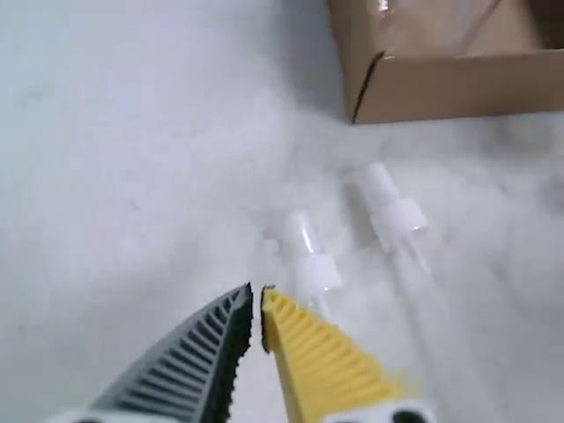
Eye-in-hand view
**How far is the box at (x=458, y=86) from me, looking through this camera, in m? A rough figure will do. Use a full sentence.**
The box at (x=458, y=86) lies at roughly 0.21 m from the camera.

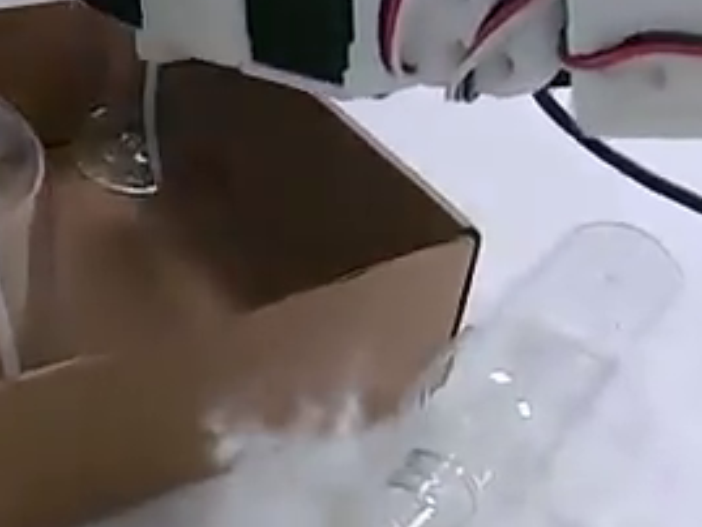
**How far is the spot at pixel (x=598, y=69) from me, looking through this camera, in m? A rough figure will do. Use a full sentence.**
The spot at pixel (x=598, y=69) lies at roughly 0.21 m from the camera.

